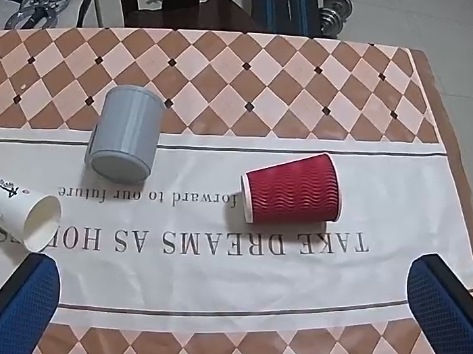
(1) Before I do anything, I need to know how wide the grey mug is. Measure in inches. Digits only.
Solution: 3
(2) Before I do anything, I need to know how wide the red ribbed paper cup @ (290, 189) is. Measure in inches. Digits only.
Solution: 3
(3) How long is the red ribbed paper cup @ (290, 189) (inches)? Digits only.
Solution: 4
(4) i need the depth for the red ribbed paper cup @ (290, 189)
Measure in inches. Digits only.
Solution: 19
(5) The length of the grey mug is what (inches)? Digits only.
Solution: 5
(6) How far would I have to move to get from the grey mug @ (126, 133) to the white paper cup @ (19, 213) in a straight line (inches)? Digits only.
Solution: 6
